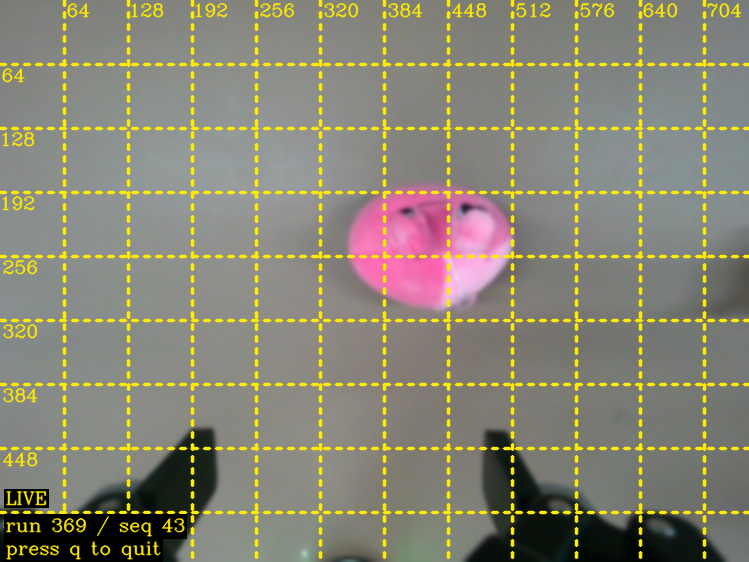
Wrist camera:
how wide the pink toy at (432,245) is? 0.185 metres
